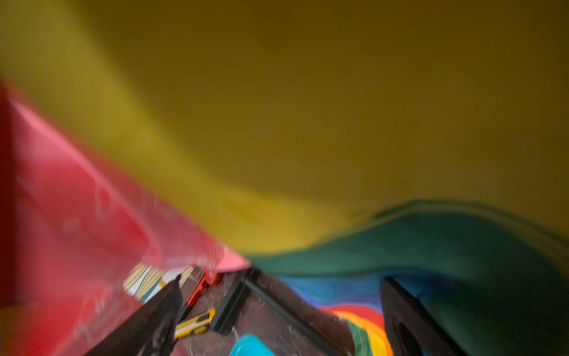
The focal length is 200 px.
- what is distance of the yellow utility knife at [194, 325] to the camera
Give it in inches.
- 19.3 in
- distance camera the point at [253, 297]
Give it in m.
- 0.473 m
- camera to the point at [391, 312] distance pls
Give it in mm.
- 86 mm
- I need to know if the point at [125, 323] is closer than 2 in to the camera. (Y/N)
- N
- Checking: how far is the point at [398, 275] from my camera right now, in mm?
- 94 mm
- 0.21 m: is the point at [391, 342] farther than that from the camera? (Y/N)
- N
